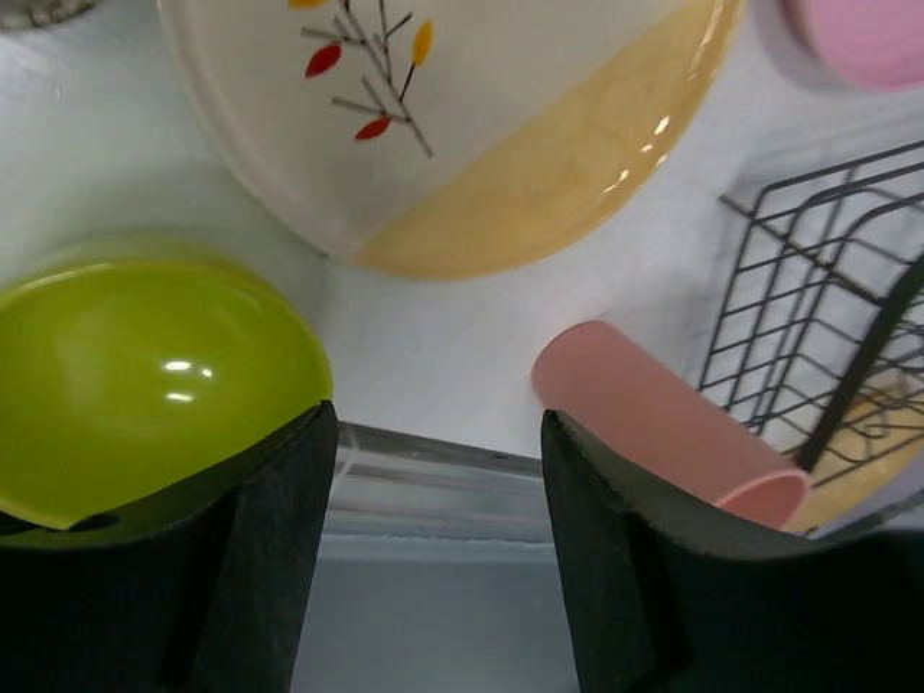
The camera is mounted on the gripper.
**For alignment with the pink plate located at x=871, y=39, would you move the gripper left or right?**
Right.

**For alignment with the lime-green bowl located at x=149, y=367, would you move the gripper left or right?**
Left.

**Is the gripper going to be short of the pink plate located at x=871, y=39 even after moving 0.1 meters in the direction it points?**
Yes.

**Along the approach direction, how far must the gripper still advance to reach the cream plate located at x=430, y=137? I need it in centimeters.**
Roughly 11.5 centimeters.

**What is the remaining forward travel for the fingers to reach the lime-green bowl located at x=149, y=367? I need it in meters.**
Roughly 0.053 meters.

